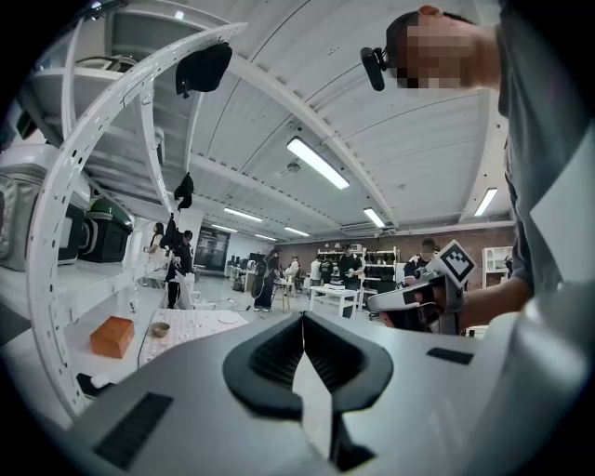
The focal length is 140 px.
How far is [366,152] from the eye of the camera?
1.796 m

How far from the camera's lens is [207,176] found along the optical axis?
2773 mm

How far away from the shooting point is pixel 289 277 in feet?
11.599

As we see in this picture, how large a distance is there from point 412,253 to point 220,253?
22.546ft

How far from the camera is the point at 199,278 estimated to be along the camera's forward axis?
471.4 centimetres

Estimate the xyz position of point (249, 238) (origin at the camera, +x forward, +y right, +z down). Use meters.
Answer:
(5.657, -2.091, -0.105)

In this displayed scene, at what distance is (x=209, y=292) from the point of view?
12.222ft

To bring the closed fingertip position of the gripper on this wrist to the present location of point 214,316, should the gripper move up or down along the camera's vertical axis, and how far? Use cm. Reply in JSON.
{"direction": "down", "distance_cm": 56.1}

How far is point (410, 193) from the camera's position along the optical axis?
2484 mm

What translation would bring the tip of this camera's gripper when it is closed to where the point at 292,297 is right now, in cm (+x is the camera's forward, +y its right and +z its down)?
(469.4, -27.2, 198.7)

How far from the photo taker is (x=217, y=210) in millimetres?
4501

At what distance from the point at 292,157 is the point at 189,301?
2.527 metres

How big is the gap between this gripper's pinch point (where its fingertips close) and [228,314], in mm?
1279

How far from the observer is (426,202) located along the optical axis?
2.592 meters

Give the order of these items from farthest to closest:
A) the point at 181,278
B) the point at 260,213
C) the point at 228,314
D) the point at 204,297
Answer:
the point at 260,213 → the point at 204,297 → the point at 181,278 → the point at 228,314

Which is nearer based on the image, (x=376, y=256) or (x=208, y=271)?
(x=376, y=256)

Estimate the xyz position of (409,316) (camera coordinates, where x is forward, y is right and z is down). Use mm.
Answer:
(193, 194, 134)

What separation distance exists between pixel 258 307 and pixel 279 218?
10.381 ft

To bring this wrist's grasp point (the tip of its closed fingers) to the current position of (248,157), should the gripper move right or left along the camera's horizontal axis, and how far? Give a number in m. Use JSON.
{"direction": "left", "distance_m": 0.929}

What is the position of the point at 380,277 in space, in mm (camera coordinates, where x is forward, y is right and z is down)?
(3764, 2399, 1086)

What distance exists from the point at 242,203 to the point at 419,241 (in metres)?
5.678

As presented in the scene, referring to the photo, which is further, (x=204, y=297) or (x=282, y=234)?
(x=282, y=234)

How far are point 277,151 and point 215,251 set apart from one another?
4.711 meters

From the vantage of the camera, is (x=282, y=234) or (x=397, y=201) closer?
(x=397, y=201)

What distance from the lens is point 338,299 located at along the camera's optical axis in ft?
8.549

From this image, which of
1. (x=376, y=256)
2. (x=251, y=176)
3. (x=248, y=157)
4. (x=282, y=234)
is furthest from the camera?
(x=282, y=234)

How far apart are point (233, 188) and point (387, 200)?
3.792m
